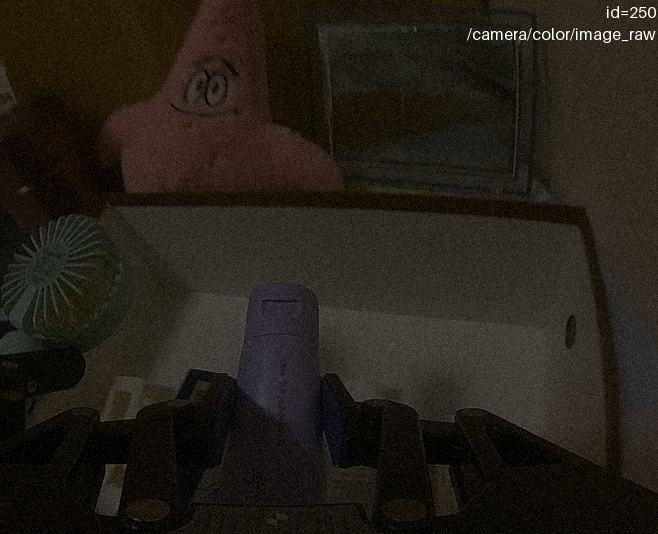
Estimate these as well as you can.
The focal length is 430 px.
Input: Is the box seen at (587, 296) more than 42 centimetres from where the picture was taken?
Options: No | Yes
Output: No
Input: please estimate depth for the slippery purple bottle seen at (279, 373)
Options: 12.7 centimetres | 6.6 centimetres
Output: 12.7 centimetres
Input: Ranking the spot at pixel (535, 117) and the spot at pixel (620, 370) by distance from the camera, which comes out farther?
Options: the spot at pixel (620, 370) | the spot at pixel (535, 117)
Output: the spot at pixel (535, 117)
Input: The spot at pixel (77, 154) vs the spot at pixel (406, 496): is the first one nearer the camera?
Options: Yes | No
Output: No
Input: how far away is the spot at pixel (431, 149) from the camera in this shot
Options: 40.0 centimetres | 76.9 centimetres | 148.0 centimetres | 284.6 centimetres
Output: 40.0 centimetres
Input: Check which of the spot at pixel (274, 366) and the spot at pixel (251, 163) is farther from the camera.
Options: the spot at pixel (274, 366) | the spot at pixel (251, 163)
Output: the spot at pixel (251, 163)
